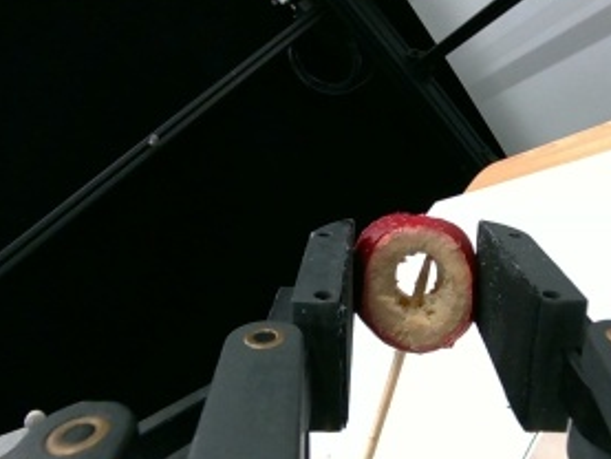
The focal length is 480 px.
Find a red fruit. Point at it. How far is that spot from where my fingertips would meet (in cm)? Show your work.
Where the fingertips would meet: pixel (412, 259), depth: about 11.2 cm
Red fruit: pixel (417, 321), depth: about 9.6 cm
Forward = object depth - fingertip depth = 9.6 - 11.2 = -1.6 cm
Right of the fingertips: about 0.0 cm
Down from the fingertips: about 1.1 cm
Distance = sqrt(forward^2 + right^2 + down^2) = sqrt((-1.6)^2 + 0.0^2 + 1.1^2) = 1.9 cm
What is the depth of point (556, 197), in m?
0.41
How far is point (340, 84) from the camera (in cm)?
147.7
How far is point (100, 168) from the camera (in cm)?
111.8
